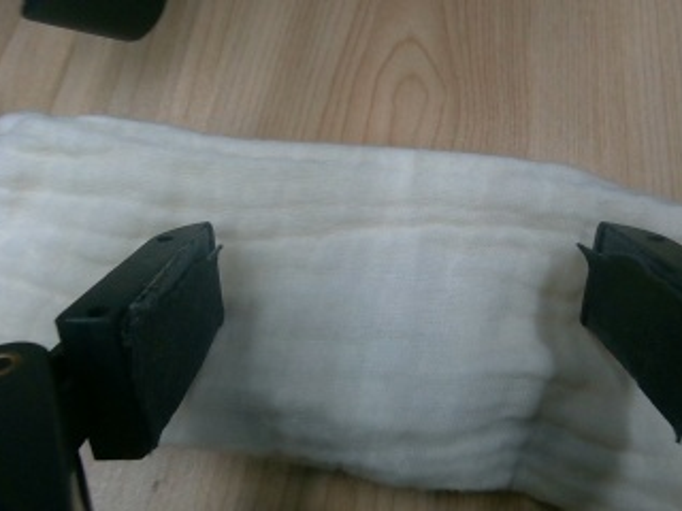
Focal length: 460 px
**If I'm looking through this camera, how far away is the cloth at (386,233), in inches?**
3.8 inches

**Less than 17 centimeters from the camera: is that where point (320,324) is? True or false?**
true

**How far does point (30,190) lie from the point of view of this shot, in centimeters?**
11.5 centimeters

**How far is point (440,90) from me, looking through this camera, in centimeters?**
13.1 centimeters

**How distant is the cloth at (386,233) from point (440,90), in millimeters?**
59 millimeters

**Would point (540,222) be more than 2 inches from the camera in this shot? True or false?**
true

